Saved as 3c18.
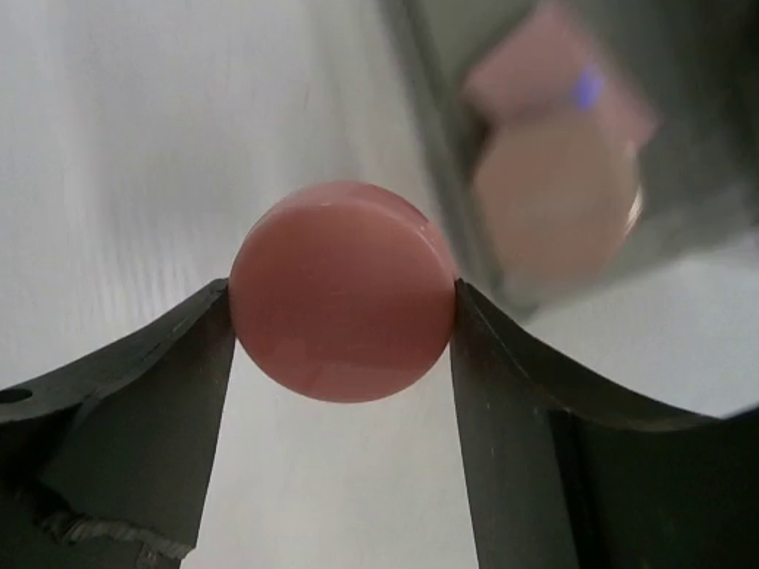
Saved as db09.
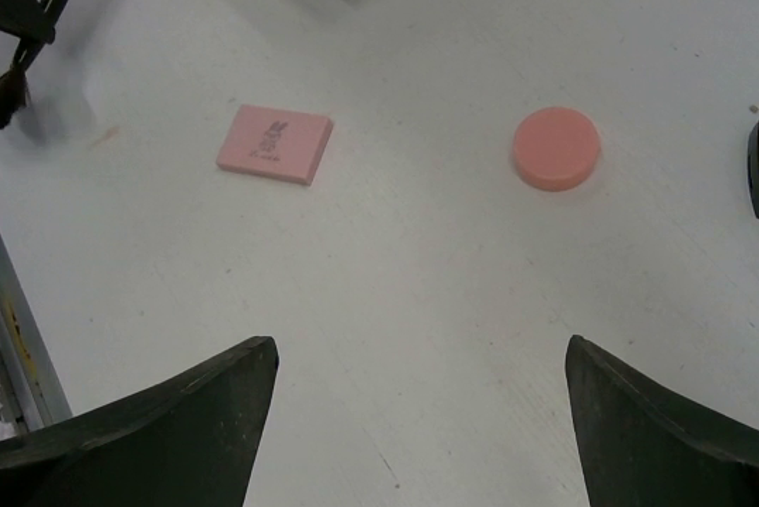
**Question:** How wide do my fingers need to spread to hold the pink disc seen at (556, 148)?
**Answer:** 5.6 cm

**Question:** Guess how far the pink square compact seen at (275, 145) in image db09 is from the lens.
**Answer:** 39.6 cm

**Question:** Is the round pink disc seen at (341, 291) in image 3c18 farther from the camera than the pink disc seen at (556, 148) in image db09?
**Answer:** No

